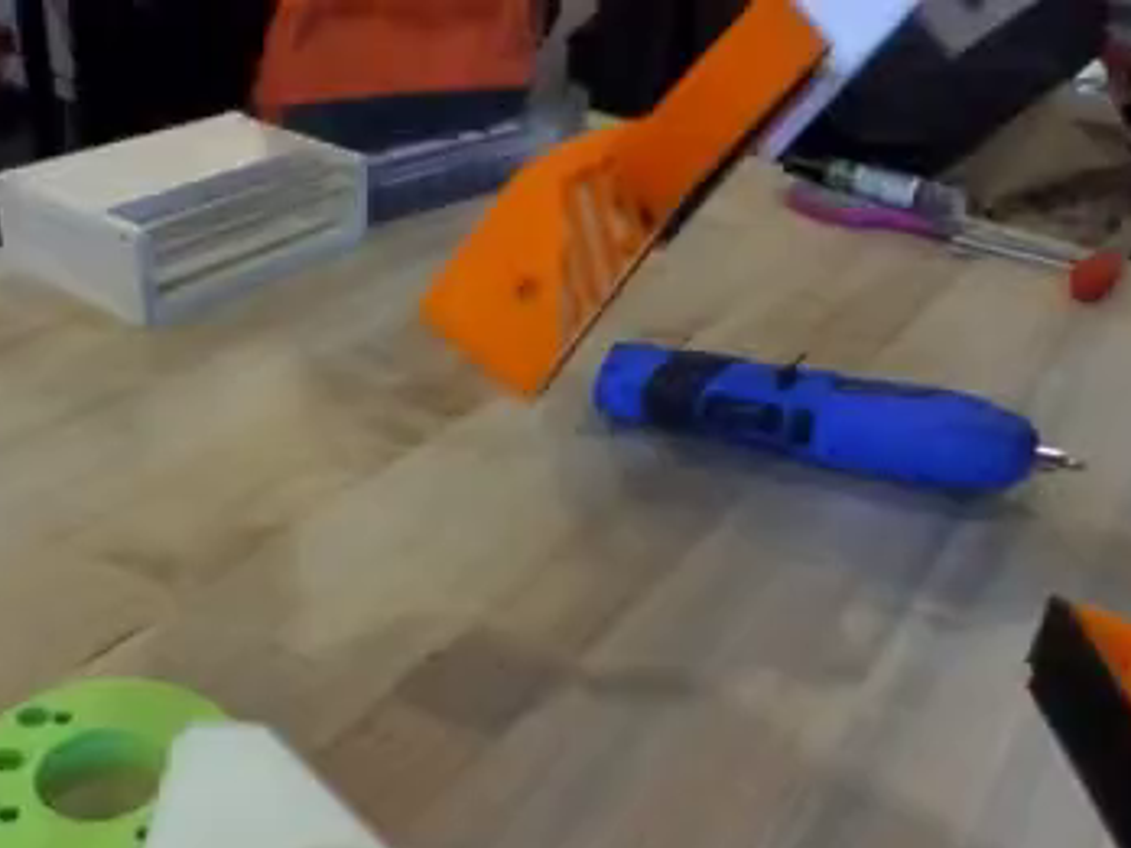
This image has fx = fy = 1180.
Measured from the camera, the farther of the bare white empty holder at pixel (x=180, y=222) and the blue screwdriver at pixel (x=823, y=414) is the bare white empty holder.
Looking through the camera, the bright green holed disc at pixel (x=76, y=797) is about 36.2 cm away.
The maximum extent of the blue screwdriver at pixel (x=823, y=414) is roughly 22.3 cm.
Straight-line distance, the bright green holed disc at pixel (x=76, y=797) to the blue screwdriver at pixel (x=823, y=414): 36.3 cm.
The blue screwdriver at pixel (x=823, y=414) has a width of 4.3 cm.
